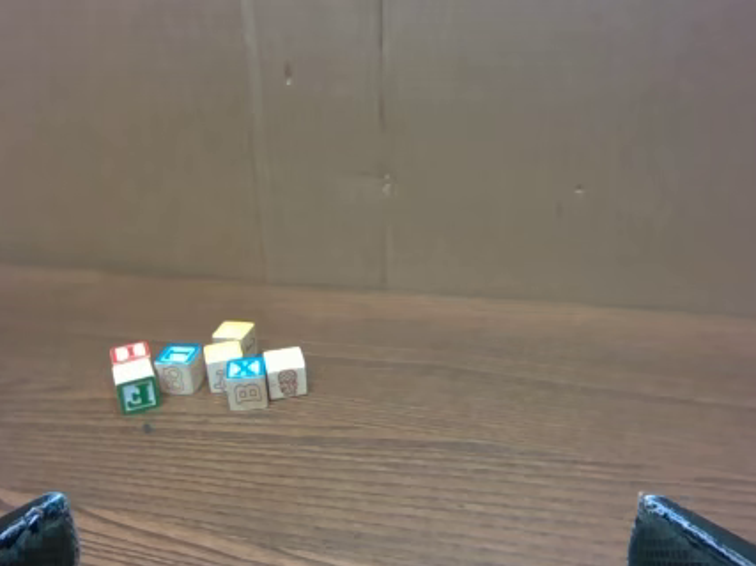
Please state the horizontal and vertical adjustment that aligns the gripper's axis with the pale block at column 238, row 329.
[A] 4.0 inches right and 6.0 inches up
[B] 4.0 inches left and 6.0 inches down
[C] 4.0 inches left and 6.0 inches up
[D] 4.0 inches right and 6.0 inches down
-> B
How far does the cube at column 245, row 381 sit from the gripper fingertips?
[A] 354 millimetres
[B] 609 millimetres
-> A
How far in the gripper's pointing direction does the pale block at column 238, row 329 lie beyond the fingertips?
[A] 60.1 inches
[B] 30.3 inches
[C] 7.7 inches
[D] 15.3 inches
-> D
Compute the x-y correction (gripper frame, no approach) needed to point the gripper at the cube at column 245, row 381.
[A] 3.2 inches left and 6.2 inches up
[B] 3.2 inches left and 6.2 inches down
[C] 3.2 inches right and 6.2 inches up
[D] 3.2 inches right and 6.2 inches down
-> B
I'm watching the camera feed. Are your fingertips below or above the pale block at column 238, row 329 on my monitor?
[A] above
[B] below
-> B
